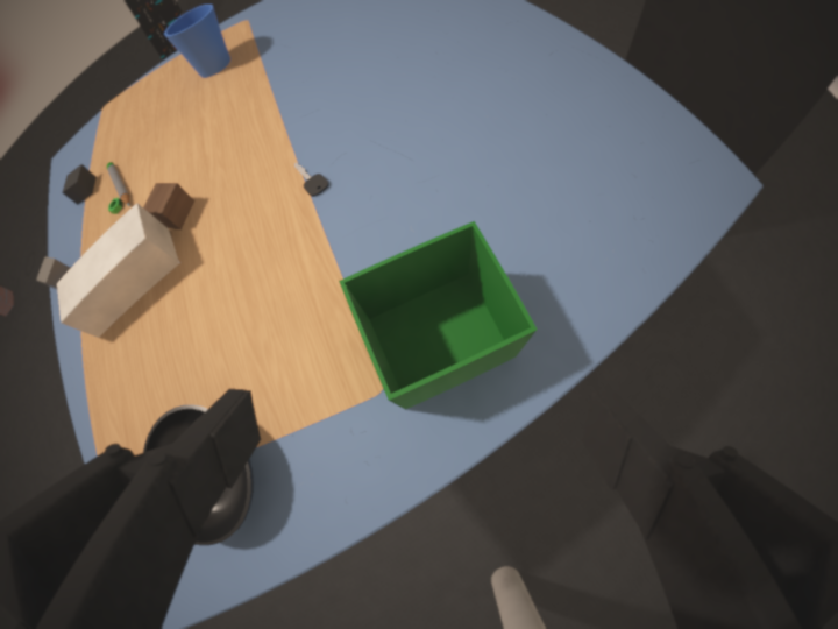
Report the distance the bin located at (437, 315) lies ahead of the fingertips along the gripper's heading. Report lengths in inches.
roughly 7.4 inches
Camera view: the key left or right of the gripper?
left
Is the bin left or right of the robot hand?
right
How much left-right adjustment before the fingers are lined up with the block located at (115, 271), in inches?
11.4 inches left
how far in front of the tool tip is the cube located at (169, 204), along the approach
Report lengths in inches.
roughly 9.7 inches
The cube located at (169, 204): lateral and vertical shift needed to align the TCP, in inches?
10.1 inches left and 3.0 inches up
side-to-side offset of the surface at (204, 337) from fingertips
Report lengths in inches.
7.8 inches left
